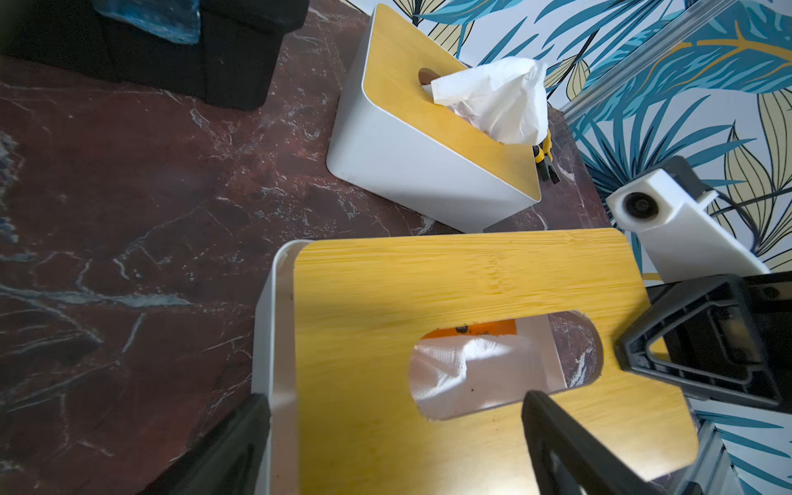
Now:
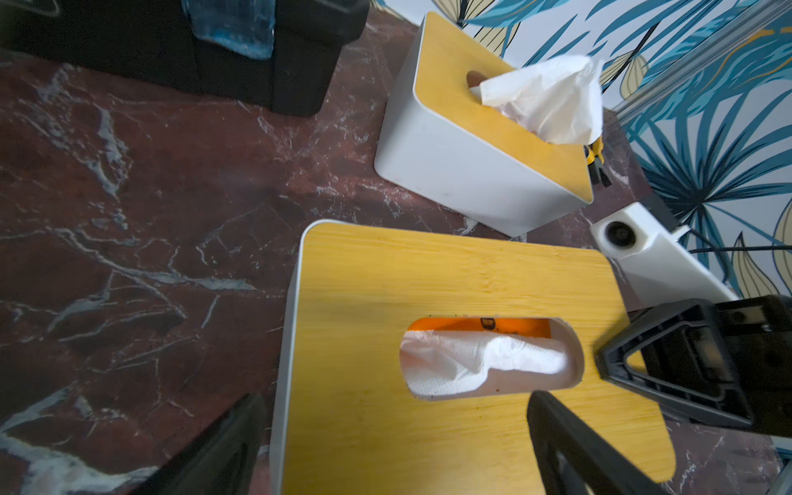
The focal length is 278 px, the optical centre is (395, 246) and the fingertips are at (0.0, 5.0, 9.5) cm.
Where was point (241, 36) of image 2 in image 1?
[157, 16]
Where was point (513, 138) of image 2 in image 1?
[465, 138]
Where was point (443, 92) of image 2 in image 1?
[393, 89]
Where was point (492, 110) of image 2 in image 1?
[445, 109]
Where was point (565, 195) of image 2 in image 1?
[515, 193]
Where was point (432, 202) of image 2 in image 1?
[389, 201]
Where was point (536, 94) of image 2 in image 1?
[486, 94]
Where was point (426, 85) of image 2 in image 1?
[376, 81]
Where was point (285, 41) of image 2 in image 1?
[214, 25]
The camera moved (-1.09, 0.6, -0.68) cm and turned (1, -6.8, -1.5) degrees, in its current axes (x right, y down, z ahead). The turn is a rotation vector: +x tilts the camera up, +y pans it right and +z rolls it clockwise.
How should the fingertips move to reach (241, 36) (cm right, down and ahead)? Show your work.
In image 1: (157, 16)
Lens distortion: small
Without the rotation = (157, 16) rotated by (-1, 6.8, 1.5) degrees = (217, 38)
Shift in x = 217 - 241 = -24 px
Pixels from centre = 217 - 395 = -178 px
Depth = (focal length * move right - pixels from centre * move ahead) / shift = (278 * (-1.09) - (-178) * (-0.68)) / (-24) = (-303.02 - 121.04) / (-24) = -424.06 / (-24) = 17.7 cm
Right of the camera ≈ -9.9 cm
Down from the camera ≈ -12.6 cm
From the fingertips = (right, down, depth) - fingertips = (-9.9, -12.6, 17.7) - (0.0, 5.0, 9.5) = (-9.9, -17.6, 8.2) cm
Between the fingers? no
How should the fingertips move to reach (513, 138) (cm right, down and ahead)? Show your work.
In image 1: (465, 138)
Lens distortion: small
Without the rotation = (465, 138) rotated by (-1, 6.8, 1.5) degrees = (504, 142)
Shift in x = 504 - 513 = -9 px, too small to triangulate
Depth ≈ 25.0 cm
Right of the camera ≈ 10.7 cm
Down from the camera ≈ -9.1 cm
From the fingertips = (right, down, depth) - fingertips = (10.7, -9.1, 25.0) - (0.0, 5.0, 9.5) = (10.7, -14.1, 15.5) cm
Between the fingers? no
